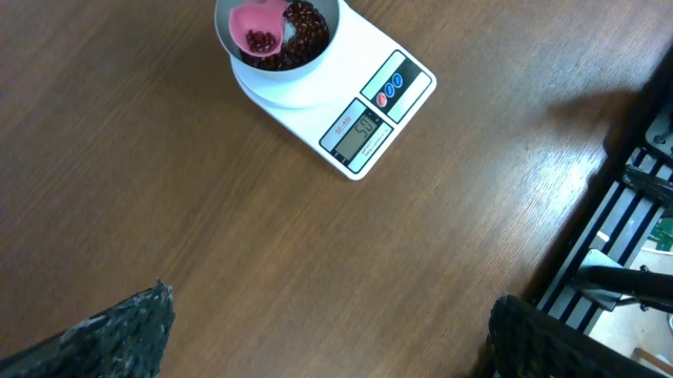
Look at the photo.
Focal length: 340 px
Determine if the pink scoop is positioned left of the end effector. -> Yes
Determine if the scale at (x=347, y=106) is positioned left of the end effector. -> No
How far does the hand have to reach forward to get level with the pink scoop? (in centimetres) Round it. -> 32 cm ahead.
What's the camera depth reading for the scale? (in centimetres) Round it. -> Looks like 38 cm.
